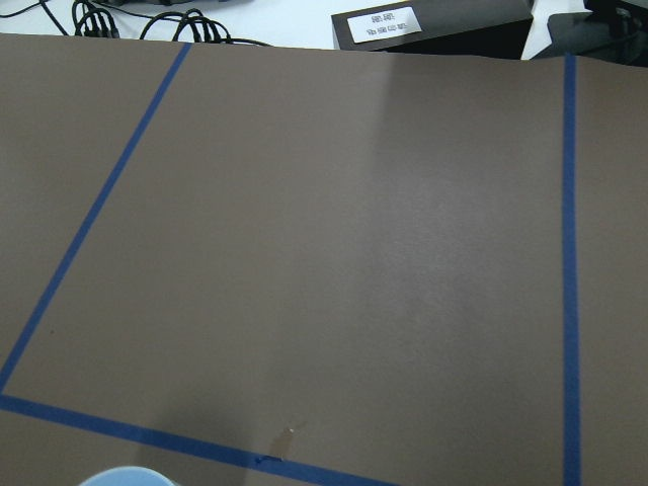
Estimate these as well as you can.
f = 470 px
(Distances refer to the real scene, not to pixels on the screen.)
point (344, 74)–point (318, 305) distance - 25 cm
measured depth of point (71, 243) - 41 cm
estimated depth of point (318, 305) - 35 cm
point (465, 35) z-depth - 54 cm
point (33, 409) depth estimate - 34 cm
range to point (187, 304) - 37 cm
point (299, 36) to point (344, 74) depth separation - 19 cm
